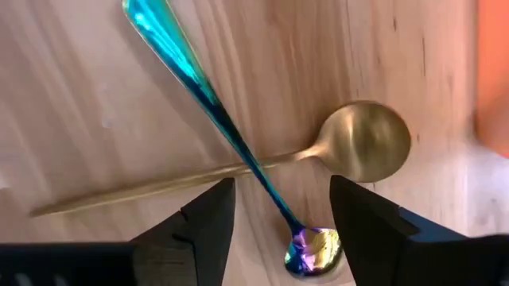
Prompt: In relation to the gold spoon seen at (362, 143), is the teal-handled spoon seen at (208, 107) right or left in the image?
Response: left

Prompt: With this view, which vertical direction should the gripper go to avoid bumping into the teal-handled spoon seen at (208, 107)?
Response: down

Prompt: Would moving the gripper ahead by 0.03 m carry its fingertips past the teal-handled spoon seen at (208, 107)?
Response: yes

